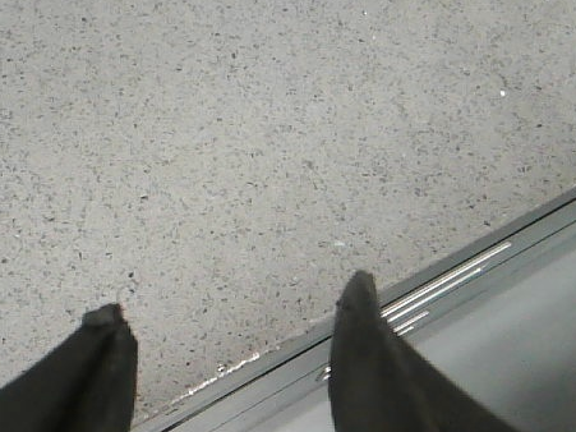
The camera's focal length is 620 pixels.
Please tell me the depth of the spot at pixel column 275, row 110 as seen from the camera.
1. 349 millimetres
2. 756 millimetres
1
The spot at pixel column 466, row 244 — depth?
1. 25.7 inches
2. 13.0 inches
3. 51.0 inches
2
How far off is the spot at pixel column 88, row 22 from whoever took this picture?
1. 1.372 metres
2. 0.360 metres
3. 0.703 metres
2
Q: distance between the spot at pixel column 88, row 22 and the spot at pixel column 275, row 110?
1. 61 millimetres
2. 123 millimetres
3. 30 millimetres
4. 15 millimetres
2
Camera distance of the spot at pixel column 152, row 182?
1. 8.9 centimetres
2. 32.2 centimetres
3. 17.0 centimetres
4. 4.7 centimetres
2
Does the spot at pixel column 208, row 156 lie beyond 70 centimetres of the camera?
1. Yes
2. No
2
